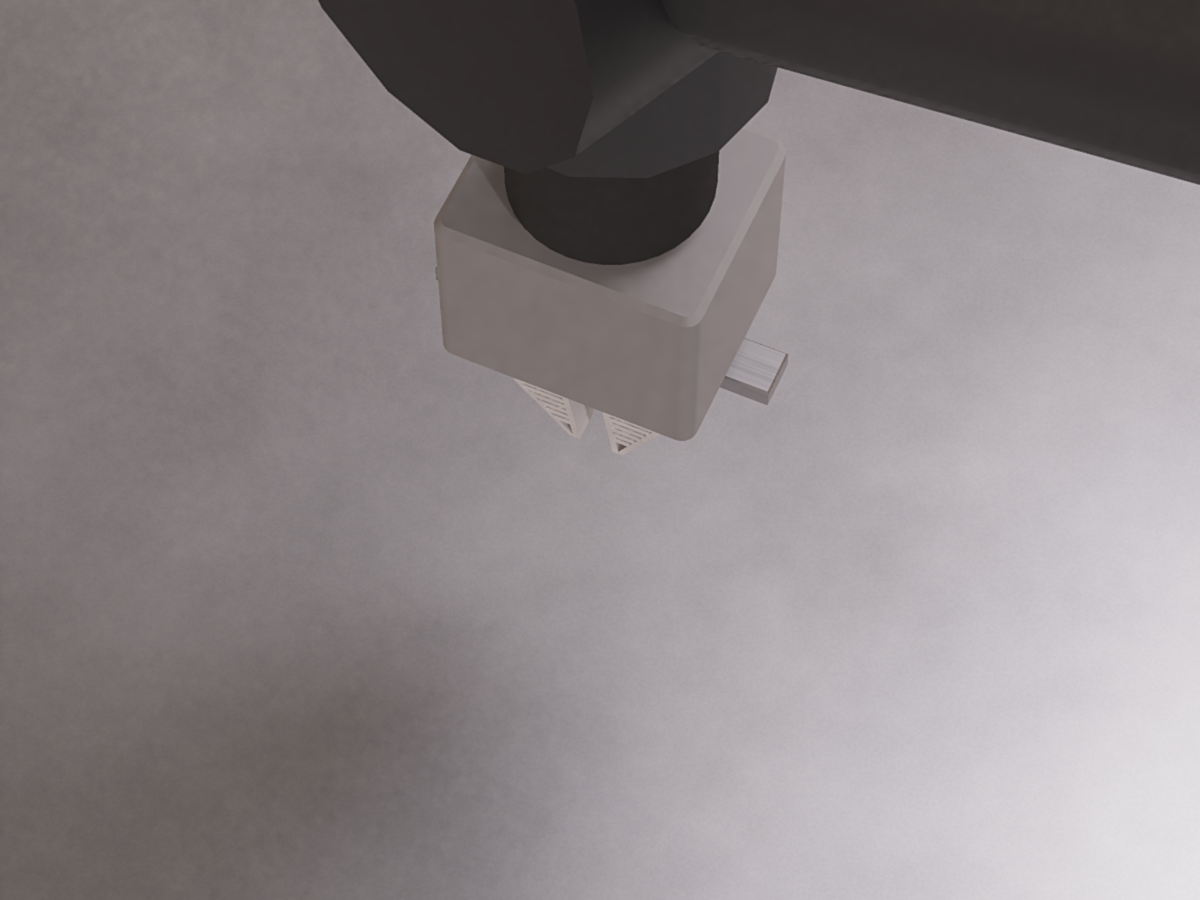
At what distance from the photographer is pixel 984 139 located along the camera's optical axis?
102.6cm

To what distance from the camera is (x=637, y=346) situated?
2.520 ft

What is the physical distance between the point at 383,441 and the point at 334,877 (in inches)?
5.59

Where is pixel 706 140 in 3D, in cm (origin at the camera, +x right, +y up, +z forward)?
(2.3, 6.6, 70.2)

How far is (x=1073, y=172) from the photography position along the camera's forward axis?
1.018m

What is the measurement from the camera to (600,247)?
0.749 meters

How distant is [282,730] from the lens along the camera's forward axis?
2.953ft

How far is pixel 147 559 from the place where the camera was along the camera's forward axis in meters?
0.932

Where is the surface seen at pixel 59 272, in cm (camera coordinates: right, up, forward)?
(-16.2, 5.3, 99.2)

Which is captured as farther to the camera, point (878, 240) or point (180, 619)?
point (878, 240)

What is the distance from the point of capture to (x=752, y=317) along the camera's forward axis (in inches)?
31.96

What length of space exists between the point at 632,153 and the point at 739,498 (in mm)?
263

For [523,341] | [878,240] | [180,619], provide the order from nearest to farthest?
1. [523,341]
2. [180,619]
3. [878,240]

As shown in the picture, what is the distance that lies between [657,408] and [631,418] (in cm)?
1.1

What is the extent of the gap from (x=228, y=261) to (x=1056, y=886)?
31.3 cm

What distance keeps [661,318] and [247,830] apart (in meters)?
0.213

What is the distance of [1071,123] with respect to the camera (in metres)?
0.557

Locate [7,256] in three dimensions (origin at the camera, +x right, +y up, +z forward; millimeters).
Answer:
(-178, 58, 995)

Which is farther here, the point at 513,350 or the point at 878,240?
the point at 878,240

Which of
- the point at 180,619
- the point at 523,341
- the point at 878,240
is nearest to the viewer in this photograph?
the point at 523,341

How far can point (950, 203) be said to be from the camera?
101.0cm

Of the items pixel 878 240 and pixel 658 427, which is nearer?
pixel 658 427

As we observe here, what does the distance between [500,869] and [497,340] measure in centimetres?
16.0
